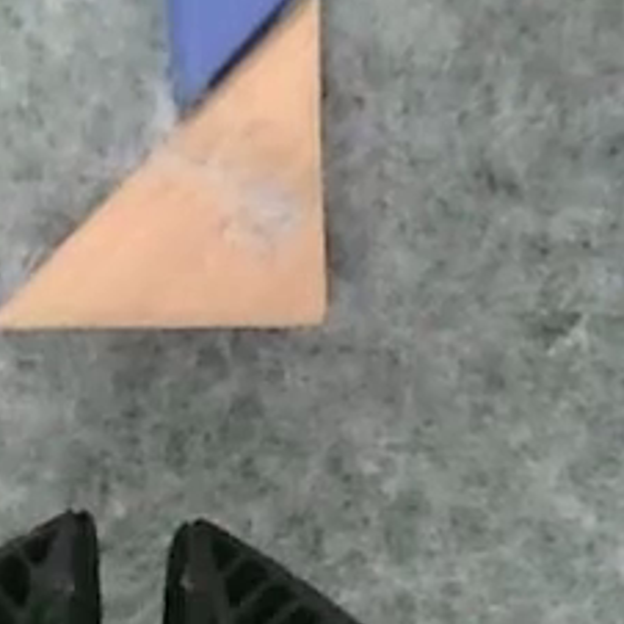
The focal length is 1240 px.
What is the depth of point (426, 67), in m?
0.139
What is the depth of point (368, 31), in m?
0.138
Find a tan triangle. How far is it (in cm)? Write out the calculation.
Pixel: (216, 219)
Opposite edges: (150, 155), (320, 321)
Size in the image = √((320 − 150)² + (321 − 155)²) = 238 px
Actual size ≈ 2.5 cm
Depth = focal length × actual size / size in the image = 1240 × 2.5 / 238 = 13.0 cm
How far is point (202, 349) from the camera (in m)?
0.137
